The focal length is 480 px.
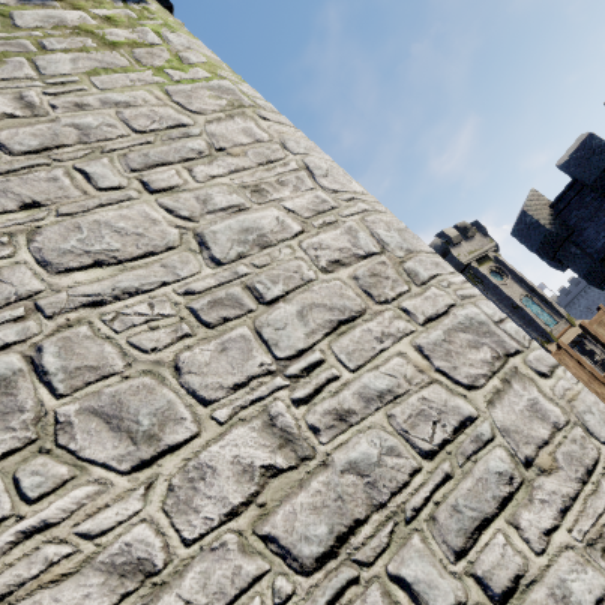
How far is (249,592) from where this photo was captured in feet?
7.26

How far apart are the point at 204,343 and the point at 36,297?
3.31 feet

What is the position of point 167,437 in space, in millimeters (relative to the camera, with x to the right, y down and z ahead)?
(-698, 722, 2645)

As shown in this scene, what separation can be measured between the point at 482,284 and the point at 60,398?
4226cm

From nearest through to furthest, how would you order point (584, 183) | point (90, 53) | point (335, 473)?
point (335, 473) → point (90, 53) → point (584, 183)

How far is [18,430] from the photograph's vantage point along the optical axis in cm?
256

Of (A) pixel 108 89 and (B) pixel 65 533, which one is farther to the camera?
(A) pixel 108 89

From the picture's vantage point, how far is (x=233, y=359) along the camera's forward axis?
3.04m

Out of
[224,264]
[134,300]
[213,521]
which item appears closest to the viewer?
[213,521]

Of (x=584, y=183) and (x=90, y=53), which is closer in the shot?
(x=90, y=53)

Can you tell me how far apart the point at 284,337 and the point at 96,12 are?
15.7ft

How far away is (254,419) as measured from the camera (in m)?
2.79

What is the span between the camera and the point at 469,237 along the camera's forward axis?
43978 millimetres

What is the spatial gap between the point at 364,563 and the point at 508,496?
999 millimetres

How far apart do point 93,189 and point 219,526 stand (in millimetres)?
2659

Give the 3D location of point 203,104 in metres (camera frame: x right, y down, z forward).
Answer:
(-0.94, -1.94, 4.97)

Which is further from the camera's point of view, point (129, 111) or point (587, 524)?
point (129, 111)

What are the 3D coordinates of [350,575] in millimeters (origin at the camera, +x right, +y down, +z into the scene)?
(244, 1347, 2313)

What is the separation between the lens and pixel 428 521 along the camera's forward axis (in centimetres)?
254

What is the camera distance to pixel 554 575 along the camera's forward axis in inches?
96.2

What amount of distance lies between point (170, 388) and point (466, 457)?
181 centimetres

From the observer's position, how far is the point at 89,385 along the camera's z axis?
2.78 metres

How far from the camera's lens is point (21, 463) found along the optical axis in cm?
246
